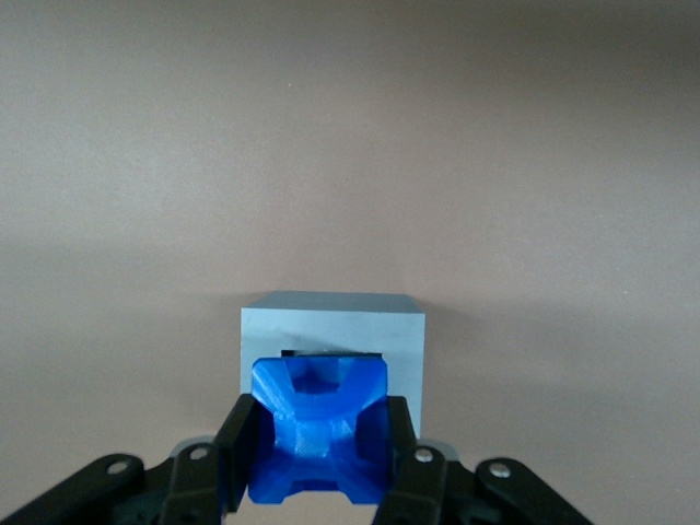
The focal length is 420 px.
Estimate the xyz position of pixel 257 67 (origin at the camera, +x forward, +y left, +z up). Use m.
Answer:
(0.280, 0.065, 0.131)

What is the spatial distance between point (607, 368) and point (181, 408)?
297 millimetres

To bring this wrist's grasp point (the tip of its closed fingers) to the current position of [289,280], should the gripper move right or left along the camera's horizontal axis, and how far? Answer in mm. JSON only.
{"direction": "left", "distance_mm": 35}

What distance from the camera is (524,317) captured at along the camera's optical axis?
0.29 m

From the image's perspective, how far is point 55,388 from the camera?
28.9cm

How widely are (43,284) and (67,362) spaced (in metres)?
0.06

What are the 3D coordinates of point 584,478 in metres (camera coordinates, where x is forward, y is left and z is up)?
(0.293, -0.161, -0.152)

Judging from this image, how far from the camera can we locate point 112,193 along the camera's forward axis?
283 millimetres

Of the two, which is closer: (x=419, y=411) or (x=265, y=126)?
(x=419, y=411)

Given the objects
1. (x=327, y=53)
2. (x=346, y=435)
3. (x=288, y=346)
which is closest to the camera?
(x=346, y=435)

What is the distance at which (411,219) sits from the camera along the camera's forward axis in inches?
11.22

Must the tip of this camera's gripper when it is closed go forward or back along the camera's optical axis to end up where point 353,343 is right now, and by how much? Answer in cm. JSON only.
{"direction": "forward", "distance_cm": 5.4}

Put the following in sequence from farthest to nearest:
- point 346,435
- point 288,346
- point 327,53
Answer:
point 327,53, point 288,346, point 346,435

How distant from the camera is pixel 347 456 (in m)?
0.13

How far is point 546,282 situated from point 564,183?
6.9 cm

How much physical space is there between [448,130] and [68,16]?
0.26 metres

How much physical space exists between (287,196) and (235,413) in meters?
0.18

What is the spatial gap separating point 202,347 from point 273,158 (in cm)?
13.8

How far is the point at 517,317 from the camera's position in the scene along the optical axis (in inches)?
11.35

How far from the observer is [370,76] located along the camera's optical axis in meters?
0.28

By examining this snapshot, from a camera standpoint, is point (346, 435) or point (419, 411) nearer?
point (346, 435)

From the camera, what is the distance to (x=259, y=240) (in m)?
0.28

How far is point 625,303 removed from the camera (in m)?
0.29

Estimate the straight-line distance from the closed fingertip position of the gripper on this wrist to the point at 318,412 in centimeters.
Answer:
2.2

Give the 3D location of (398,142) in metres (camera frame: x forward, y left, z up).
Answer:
(0.283, -0.029, 0.081)

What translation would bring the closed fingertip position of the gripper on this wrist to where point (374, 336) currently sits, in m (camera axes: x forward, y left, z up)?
(0.054, -0.019, 0.017)

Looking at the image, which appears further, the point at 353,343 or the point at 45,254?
the point at 45,254
